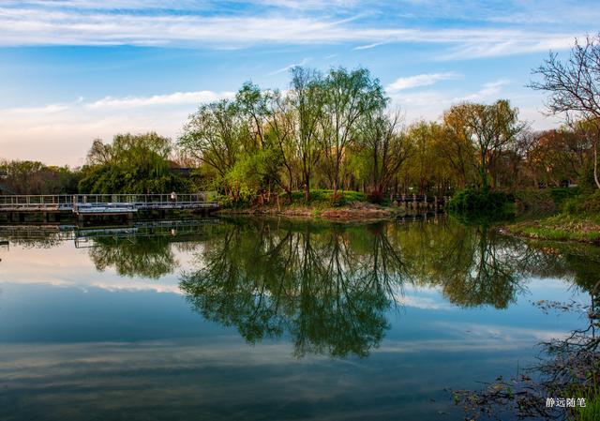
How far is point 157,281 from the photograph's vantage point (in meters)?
14.0

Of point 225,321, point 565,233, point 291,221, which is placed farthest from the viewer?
point 291,221

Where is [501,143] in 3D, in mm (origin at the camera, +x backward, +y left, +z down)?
(-47969, -21520, -7123)

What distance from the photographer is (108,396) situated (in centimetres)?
602

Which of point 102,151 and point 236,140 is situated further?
point 102,151

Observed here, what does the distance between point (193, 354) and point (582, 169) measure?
27.0 meters

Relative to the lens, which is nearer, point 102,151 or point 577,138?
point 577,138

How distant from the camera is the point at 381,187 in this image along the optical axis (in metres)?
50.5

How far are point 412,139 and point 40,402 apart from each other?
2144 inches

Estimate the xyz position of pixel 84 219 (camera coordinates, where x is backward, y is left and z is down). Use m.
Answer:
(-39.94, 19.17, 0.84)

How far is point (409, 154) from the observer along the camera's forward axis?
174 feet

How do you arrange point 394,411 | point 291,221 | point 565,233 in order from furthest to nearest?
point 291,221
point 565,233
point 394,411

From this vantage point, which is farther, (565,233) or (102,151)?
(102,151)

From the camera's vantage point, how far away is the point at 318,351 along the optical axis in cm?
766

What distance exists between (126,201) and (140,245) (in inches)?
1025

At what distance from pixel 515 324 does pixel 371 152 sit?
141 feet

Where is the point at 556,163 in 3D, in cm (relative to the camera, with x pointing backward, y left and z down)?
(-5844, -3343, -611)

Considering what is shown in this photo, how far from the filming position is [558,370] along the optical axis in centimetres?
652

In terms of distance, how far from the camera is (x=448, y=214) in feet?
150

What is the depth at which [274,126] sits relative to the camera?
47.0 meters

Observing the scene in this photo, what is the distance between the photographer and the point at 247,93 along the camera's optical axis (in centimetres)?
4488

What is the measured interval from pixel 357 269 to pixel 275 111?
33427 millimetres

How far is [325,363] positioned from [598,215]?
20.1 metres
